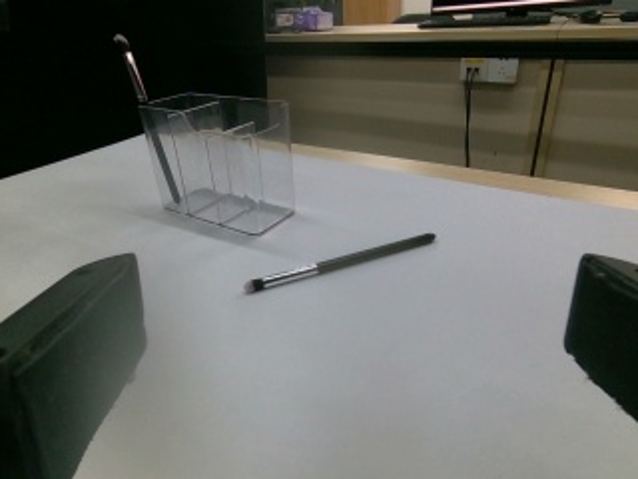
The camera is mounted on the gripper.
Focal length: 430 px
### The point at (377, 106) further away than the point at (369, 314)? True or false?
True.

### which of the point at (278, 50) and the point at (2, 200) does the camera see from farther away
The point at (278, 50).

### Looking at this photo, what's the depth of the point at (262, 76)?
About 4.7 feet.

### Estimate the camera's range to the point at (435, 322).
About 0.8 feet.

